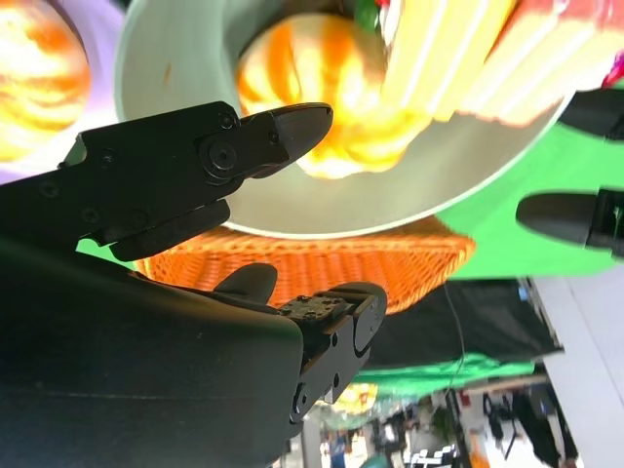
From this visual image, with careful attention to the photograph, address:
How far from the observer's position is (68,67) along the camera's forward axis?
19.4cm

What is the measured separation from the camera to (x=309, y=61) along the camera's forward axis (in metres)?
0.201

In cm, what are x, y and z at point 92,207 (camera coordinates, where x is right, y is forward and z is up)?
(-3.9, 6.6, 0.5)

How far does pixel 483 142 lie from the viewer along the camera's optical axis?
239 millimetres

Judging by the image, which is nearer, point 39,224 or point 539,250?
point 39,224

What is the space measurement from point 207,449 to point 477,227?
1.667 feet

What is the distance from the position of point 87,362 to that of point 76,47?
0.205m

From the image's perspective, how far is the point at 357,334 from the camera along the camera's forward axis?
0.114 m

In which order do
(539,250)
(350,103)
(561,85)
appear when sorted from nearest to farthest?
1. (561,85)
2. (350,103)
3. (539,250)

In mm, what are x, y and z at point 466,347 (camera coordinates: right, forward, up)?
(393, 990, -301)

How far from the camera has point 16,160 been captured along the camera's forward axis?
0.806 ft

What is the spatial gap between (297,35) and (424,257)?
0.292m

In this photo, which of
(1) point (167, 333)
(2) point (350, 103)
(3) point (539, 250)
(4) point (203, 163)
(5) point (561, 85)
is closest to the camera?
(1) point (167, 333)

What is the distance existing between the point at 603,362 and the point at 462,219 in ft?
7.557

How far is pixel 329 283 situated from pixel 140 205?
40.7 cm

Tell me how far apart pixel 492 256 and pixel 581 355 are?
2.192 metres

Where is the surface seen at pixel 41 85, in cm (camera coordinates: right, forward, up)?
(-13.9, 18.9, 7.5)

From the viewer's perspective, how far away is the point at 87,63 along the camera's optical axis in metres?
0.209

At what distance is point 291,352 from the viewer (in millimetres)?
78

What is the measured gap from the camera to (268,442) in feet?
0.249

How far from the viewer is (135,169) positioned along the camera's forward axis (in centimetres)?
7.0

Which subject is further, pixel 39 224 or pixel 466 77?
pixel 466 77

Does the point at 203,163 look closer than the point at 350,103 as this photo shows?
Yes
